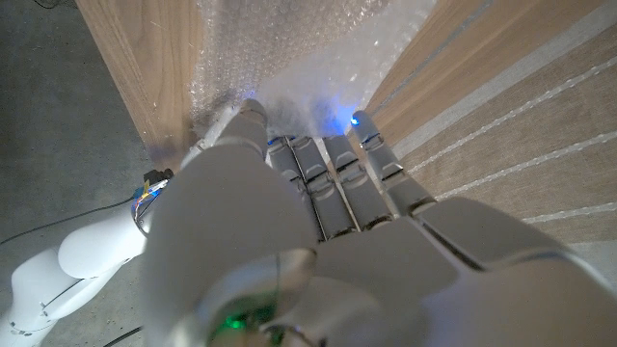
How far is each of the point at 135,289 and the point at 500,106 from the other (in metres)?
1.116

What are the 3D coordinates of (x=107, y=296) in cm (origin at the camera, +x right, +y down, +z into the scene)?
(-59.1, 32.5, 64.7)

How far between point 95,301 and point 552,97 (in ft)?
4.030

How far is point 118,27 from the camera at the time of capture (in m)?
0.207

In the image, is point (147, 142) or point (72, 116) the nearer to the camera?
point (147, 142)

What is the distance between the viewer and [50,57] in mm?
769

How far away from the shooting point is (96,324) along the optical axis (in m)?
0.619

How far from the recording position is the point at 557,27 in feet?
1.287

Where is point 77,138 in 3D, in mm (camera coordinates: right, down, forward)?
(-764, -127, 725)

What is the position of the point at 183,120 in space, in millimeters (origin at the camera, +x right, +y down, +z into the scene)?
(-196, -89, 350)

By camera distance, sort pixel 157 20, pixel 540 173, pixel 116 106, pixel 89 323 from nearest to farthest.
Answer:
pixel 157 20
pixel 540 173
pixel 89 323
pixel 116 106

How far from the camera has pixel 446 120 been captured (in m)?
0.616

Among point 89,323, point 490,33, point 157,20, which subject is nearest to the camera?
point 157,20

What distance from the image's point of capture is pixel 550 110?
0.433 meters

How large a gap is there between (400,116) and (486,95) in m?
0.199

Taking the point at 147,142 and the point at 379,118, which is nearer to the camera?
the point at 147,142

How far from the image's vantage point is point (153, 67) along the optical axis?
0.254 metres

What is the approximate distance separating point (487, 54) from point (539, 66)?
133mm

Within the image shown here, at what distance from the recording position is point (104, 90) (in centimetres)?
80.6

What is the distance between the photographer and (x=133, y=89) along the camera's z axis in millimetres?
274

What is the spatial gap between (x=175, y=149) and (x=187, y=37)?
0.246m

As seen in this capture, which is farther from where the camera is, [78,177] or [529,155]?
[78,177]

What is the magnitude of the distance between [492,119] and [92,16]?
72.6 centimetres
